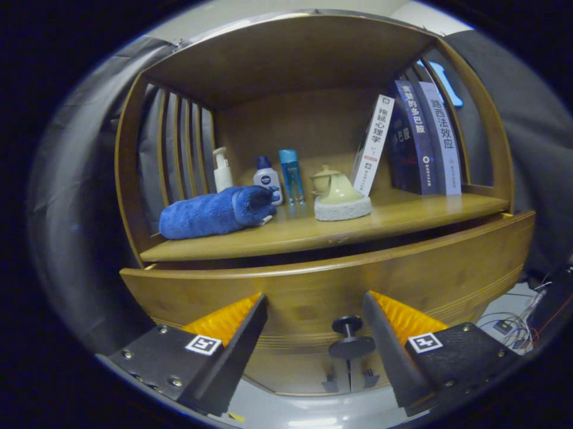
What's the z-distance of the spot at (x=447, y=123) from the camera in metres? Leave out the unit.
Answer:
0.204
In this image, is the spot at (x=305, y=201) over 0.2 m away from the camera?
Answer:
yep
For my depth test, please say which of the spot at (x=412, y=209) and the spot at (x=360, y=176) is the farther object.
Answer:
spot at (x=360, y=176)
